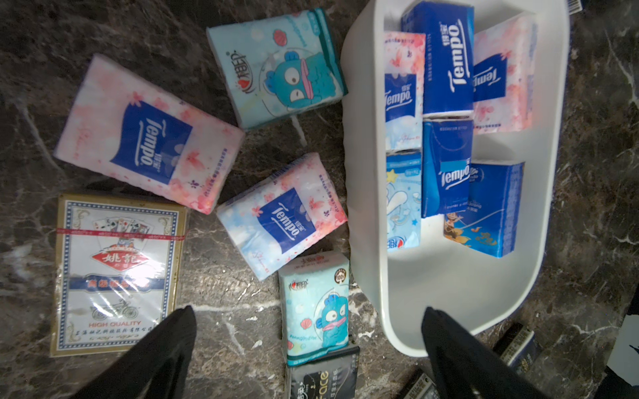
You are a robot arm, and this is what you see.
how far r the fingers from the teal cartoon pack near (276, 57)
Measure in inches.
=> About 5.2 inches.
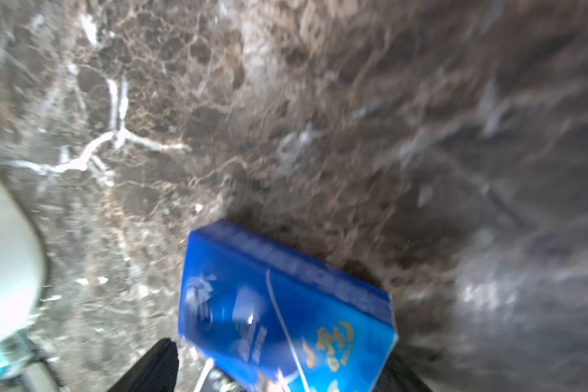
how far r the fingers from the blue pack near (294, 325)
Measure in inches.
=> About 1.1 inches.
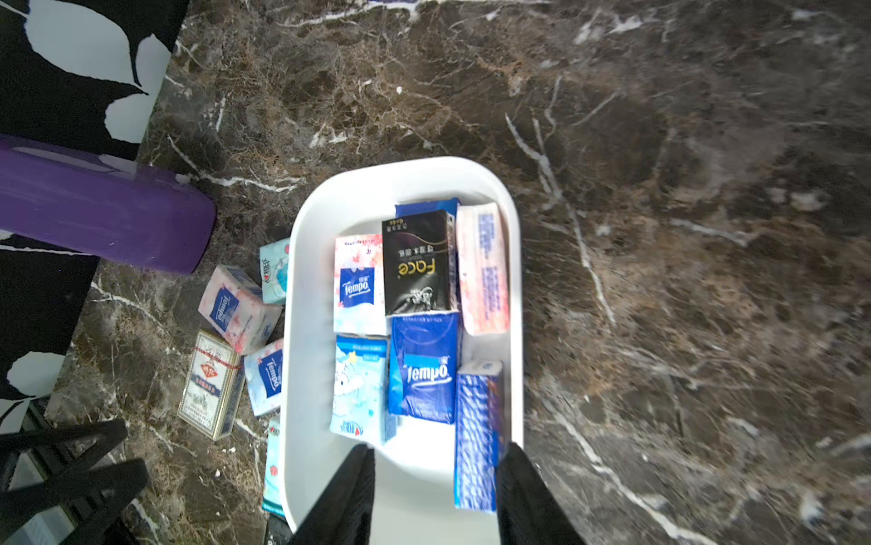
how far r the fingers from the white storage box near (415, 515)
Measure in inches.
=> About 7.2 inches.
